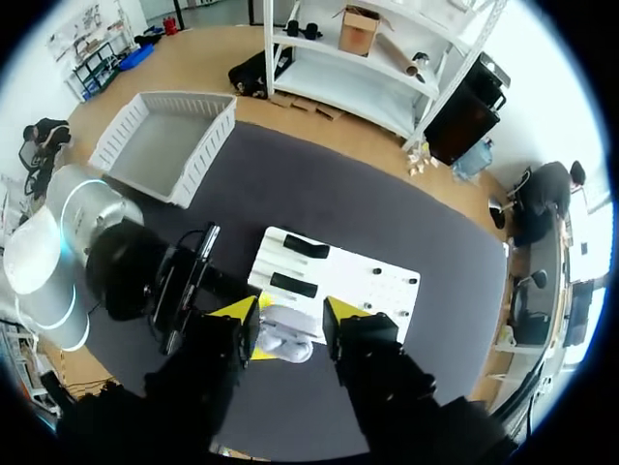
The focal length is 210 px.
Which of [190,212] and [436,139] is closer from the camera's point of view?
[190,212]

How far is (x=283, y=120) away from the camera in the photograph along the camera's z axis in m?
1.319

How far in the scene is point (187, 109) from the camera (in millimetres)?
374

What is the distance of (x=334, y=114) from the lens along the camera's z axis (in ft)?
4.369

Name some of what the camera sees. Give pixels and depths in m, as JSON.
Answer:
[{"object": "case", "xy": [287, 334], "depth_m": 0.137}]

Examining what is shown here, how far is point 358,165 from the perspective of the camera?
0.390 metres

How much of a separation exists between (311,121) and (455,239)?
1268mm

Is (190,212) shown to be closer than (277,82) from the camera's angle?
Yes

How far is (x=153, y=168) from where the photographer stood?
0.356 meters

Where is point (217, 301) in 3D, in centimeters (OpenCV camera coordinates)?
(-13.1, 12.3, 29.9)

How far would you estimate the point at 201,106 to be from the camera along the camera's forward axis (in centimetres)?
35.8

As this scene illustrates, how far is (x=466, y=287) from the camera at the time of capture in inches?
13.12

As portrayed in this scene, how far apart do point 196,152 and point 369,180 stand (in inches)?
12.60

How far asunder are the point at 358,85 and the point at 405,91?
1.458 feet

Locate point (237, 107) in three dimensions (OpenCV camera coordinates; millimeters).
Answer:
(-464, -921, 1343)

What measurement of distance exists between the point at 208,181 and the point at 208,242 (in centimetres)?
23.4

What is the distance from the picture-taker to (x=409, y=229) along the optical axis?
359 millimetres

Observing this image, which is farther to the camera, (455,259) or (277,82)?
(277,82)
